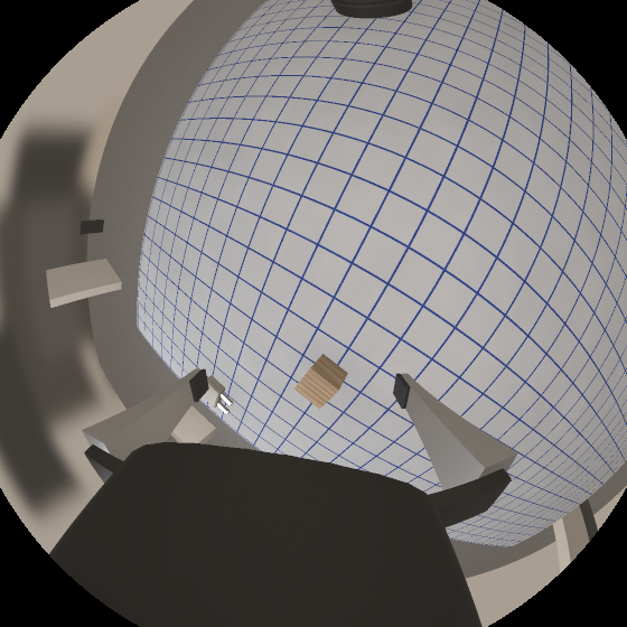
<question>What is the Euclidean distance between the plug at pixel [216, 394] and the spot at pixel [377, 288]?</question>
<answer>Approx. 22.1 centimetres</answer>
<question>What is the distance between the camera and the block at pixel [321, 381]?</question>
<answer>Approx. 16.1 centimetres</answer>
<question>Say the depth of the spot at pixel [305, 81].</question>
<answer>Approx. 12.5 centimetres</answer>
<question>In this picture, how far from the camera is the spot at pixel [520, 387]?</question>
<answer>Approx. 12.3 centimetres</answer>
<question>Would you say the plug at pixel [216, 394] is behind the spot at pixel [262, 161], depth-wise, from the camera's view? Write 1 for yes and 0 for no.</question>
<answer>1</answer>
